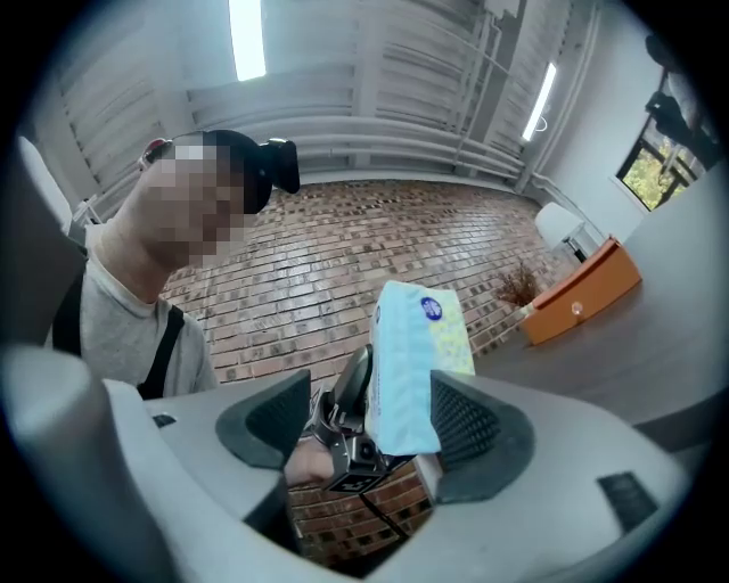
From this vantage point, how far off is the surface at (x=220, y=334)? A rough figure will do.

54 centimeters

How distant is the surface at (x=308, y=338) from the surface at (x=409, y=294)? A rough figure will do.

53 centimeters

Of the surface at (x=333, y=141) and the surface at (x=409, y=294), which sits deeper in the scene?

the surface at (x=333, y=141)

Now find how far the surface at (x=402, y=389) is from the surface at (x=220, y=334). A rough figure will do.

74 centimeters

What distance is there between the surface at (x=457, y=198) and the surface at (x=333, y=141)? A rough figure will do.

122 centimeters

